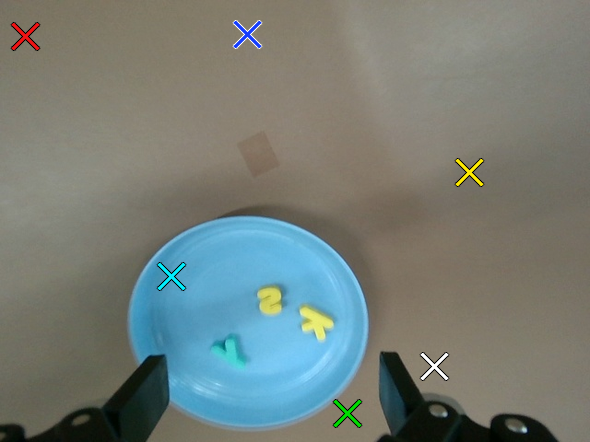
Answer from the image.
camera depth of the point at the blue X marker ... 26.1 cm
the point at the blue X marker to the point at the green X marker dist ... 35.2 cm
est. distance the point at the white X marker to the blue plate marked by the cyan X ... 25.8 cm
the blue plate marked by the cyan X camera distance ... 29.6 cm
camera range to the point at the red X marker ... 25.8 cm
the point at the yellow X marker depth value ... 29.3 cm
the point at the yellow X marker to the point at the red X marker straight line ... 35.4 cm
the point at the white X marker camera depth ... 34.1 cm
